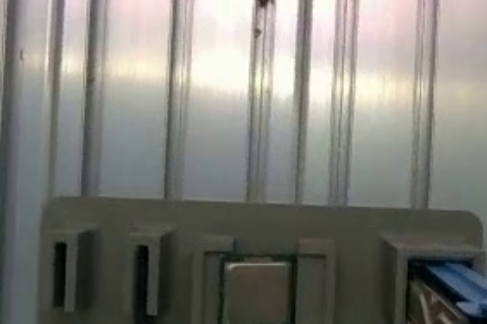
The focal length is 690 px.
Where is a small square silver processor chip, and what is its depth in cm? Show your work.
Pixel: (256, 283)
Edges: (221, 294), (290, 294)
Apparent size = 290 - 221 = 69 px
Physical size ≈ 3.2 cm
Depth = focal length · physical size / apparent size = 690 · 3.2 / 69 = 32.0 cm
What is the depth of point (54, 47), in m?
0.330
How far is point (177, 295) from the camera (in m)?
0.320
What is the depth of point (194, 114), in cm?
33.0
